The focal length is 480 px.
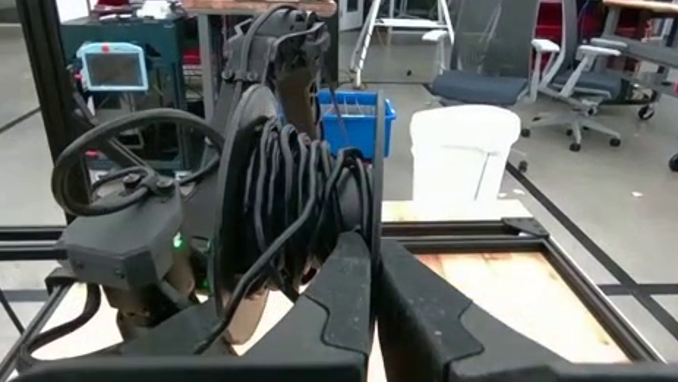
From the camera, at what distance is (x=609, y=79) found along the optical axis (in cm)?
336.5

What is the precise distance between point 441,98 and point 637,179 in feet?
4.34

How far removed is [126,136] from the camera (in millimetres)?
2653

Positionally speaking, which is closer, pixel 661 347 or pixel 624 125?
pixel 661 347

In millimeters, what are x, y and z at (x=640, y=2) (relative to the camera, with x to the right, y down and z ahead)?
(2153, -1351, 3363)

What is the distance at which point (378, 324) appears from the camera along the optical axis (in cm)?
9.3

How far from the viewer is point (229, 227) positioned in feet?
0.40

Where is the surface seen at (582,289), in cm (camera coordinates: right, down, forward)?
(34.1, 13.8, 67.6)

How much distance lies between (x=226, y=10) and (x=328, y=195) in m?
2.35

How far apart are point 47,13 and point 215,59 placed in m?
1.94

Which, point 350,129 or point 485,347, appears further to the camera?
point 350,129

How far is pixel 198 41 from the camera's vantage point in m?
2.46

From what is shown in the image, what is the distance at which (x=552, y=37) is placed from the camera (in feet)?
11.82

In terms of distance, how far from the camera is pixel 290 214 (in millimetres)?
126

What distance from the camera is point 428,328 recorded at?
0.07m

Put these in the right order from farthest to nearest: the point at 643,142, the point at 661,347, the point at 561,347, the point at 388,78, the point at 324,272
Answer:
the point at 388,78 > the point at 643,142 > the point at 661,347 > the point at 561,347 > the point at 324,272

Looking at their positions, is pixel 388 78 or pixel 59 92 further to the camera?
pixel 388 78

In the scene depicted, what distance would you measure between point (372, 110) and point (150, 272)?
6.557 feet

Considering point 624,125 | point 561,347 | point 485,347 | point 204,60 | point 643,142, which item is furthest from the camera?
point 624,125

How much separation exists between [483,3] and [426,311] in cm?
321.8

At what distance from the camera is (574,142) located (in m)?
3.33

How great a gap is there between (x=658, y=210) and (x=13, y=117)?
4257 millimetres

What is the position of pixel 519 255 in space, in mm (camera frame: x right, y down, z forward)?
(287, 103, 766)
